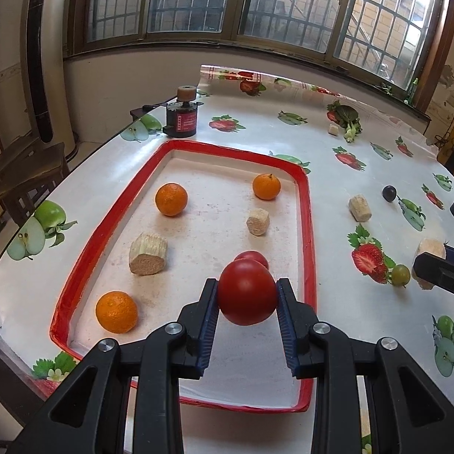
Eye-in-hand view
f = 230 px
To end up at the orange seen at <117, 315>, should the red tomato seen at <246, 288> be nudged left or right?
left
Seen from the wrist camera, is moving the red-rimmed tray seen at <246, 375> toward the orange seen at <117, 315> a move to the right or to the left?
left
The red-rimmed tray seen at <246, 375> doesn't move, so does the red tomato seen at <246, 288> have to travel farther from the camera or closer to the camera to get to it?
farther
